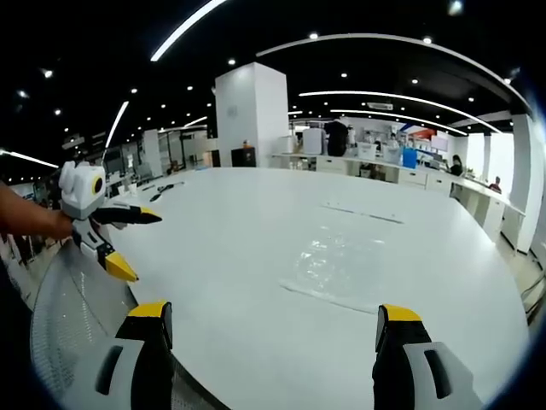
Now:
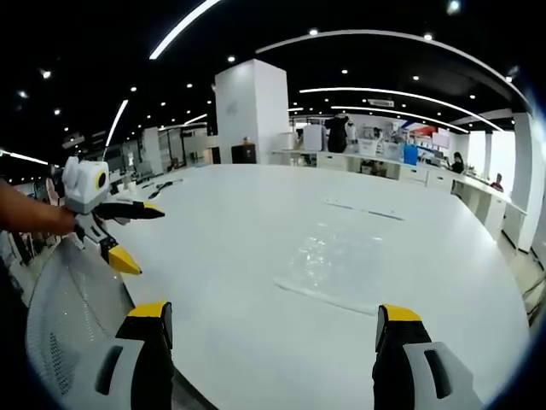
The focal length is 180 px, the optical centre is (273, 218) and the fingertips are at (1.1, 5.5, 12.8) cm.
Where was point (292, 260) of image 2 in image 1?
[297, 263]
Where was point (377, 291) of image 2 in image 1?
[379, 293]
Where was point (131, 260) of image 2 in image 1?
[128, 267]
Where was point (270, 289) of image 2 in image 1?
[272, 290]
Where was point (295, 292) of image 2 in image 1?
[301, 293]
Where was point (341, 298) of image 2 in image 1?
[348, 299]
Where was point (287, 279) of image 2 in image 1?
[292, 281]
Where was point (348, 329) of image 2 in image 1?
[353, 329]
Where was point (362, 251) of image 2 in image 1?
[363, 254]
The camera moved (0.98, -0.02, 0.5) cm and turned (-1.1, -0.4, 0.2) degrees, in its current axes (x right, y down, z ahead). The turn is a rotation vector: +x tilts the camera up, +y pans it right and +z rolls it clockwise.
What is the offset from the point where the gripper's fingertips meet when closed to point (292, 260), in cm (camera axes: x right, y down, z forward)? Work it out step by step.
Match in image 1: (297, 263)
Lens distortion: small
With the camera's turn undone = (297, 263) rotated by (1.1, 0.4, -0.2) degrees = (298, 259)
Shift in x = 298 - 292 = 6 px, too small to triangulate
Estimated depth ≈ 32.8 cm
Right of the camera ≈ 3.5 cm
Down from the camera ≈ 7.9 cm
Offset = (right, down, depth) - fingertips = (3.5, 7.9, 32.8) - (1.1, 5.5, 12.8) = (2.4, 2.4, 20.0) cm
Between the fingers? no
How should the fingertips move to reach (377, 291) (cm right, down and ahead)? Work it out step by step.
Match in image 1: (379, 293)
Lens distortion: too large to triangulate
Estimated depth ≈ 23.5 cm
Right of the camera ≈ 16.5 cm
Down from the camera ≈ 11.6 cm
Offset = (right, down, depth) - fingertips = (16.5, 11.6, 23.5) - (1.1, 5.5, 12.8) = (15.4, 6.1, 10.7) cm
Between the fingers? no
